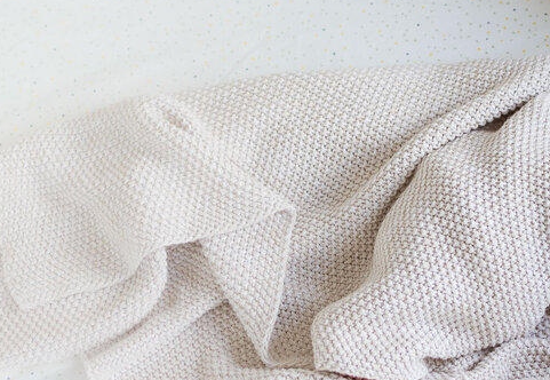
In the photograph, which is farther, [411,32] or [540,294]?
[411,32]

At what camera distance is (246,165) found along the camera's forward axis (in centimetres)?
123

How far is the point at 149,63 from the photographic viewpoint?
1.38 m

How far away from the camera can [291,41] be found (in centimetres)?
138

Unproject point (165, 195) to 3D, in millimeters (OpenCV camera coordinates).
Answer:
(-116, 4, 1203)

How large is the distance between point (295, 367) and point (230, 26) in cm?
47

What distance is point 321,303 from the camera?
3.94 feet

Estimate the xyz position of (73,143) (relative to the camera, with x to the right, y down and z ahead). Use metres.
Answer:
(-0.23, -0.06, 1.30)

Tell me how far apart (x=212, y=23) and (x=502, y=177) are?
1.55ft

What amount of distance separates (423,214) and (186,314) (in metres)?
0.28

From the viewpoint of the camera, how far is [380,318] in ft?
3.60

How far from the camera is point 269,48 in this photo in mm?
1376

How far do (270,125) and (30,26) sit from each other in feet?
1.27

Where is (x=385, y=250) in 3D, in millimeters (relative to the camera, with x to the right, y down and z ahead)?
(116, 63, 1142)

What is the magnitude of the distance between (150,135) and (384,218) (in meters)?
0.28

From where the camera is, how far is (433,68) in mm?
1256

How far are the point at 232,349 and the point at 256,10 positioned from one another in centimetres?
45

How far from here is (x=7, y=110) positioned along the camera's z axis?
138cm

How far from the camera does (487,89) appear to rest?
1223 mm
